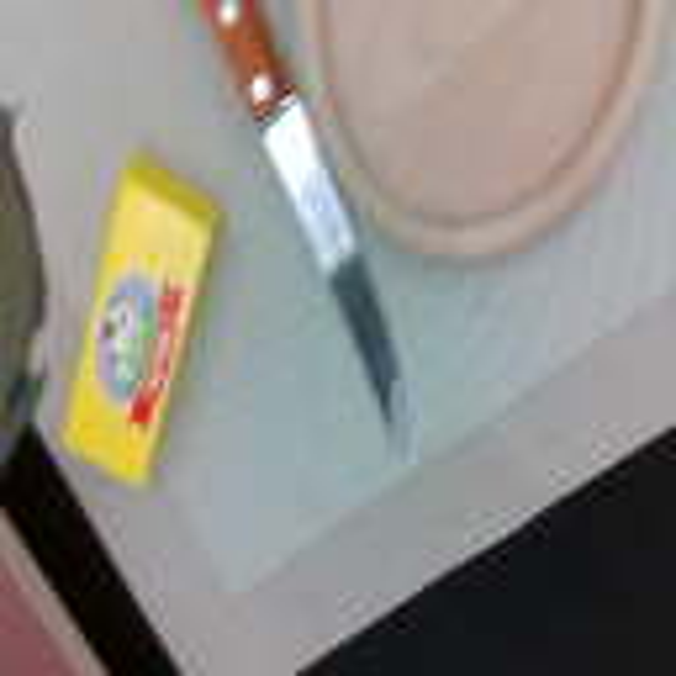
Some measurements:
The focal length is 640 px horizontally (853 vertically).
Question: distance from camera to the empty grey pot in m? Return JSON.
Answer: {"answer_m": null}

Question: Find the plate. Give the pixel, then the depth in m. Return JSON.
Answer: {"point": [488, 118], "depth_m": 0.239}

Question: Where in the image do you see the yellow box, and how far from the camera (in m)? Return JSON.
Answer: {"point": [139, 324], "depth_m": 0.248}

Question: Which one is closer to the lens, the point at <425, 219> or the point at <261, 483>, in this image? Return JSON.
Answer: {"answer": "point at <425, 219>"}

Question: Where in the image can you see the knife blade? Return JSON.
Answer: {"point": [340, 250]}

